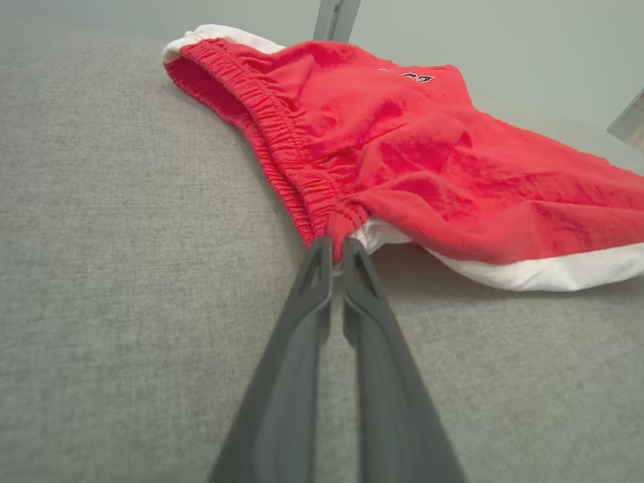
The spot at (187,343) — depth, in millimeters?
approx. 111 mm
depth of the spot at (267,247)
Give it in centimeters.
approx. 14.4 cm
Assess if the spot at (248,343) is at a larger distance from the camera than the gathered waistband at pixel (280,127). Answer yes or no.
no
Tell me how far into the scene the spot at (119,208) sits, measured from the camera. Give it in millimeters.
approx. 137 mm
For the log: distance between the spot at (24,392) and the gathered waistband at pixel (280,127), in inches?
approx. 5.8 in
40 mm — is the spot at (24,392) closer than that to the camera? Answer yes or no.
no
